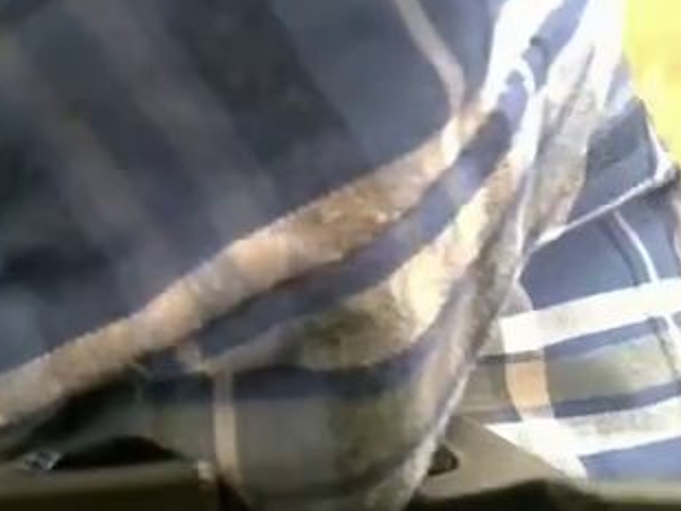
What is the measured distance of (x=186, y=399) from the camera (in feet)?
0.220

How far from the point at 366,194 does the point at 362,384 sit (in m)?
0.017

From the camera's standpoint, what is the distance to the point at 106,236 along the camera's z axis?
0.213 ft

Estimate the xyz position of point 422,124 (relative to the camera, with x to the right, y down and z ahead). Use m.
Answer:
(0.007, -0.011, 0.062)

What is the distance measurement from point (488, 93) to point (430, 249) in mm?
15

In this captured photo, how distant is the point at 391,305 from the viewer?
64 millimetres

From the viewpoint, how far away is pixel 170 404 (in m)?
0.067

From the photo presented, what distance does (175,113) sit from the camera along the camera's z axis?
6.1 cm

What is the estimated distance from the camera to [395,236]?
6.4 cm

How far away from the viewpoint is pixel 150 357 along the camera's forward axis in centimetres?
6.7

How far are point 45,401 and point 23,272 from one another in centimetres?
1.3

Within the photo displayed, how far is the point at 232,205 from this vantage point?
0.210ft

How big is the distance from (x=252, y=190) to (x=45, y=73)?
0.069 ft

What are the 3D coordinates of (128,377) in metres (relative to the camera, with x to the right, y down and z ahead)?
(-0.021, 0.012, 0.068)

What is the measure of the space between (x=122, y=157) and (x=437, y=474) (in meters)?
0.039

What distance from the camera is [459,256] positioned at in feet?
0.227

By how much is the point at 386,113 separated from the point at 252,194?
0.014 m

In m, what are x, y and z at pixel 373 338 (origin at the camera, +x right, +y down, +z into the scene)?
(0.003, 0.007, 0.064)
